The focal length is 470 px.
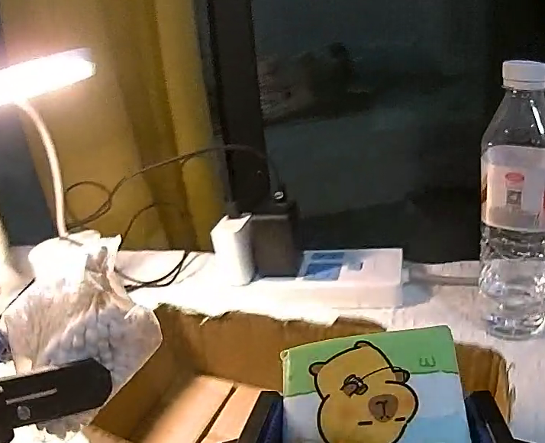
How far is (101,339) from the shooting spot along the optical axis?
163 mm

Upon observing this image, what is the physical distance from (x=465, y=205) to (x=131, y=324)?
913 mm

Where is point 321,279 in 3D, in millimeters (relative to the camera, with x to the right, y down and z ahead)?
(46, 55, 442)

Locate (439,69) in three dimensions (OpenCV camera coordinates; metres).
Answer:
(0.306, -0.299, 0.829)

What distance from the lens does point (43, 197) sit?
68.4cm

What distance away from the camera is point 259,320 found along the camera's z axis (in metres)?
0.322

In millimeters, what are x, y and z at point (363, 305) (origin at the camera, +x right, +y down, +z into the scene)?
(84, 78, 425)

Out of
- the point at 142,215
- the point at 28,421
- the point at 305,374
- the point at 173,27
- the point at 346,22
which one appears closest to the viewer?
the point at 305,374

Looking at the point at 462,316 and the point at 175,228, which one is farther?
the point at 175,228

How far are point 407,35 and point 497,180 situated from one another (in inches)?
23.44

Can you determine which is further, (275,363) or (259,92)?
(259,92)

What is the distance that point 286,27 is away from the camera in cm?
78.0

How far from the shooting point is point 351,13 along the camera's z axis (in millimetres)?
781

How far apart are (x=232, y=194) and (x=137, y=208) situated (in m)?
0.213

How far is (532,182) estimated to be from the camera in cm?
28.9

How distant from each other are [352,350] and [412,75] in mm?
822

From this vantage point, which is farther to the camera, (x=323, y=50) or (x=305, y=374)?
(x=323, y=50)

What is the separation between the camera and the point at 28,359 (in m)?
0.180

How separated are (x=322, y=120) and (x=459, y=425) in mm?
803

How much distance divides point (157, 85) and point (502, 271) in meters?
0.532

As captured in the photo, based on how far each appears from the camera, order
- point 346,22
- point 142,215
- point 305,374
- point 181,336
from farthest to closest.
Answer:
point 346,22 > point 142,215 > point 181,336 > point 305,374

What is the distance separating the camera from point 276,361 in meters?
0.327

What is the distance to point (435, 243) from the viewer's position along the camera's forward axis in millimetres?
986
